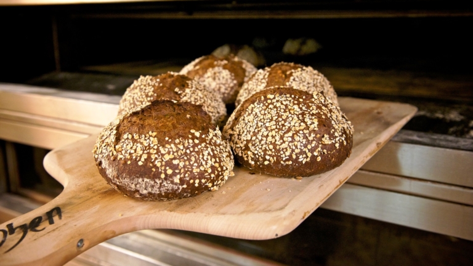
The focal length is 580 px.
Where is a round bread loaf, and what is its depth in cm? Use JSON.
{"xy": [163, 153], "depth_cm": 74.2}
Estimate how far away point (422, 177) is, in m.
0.956
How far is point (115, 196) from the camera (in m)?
0.769
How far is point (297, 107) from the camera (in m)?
0.827
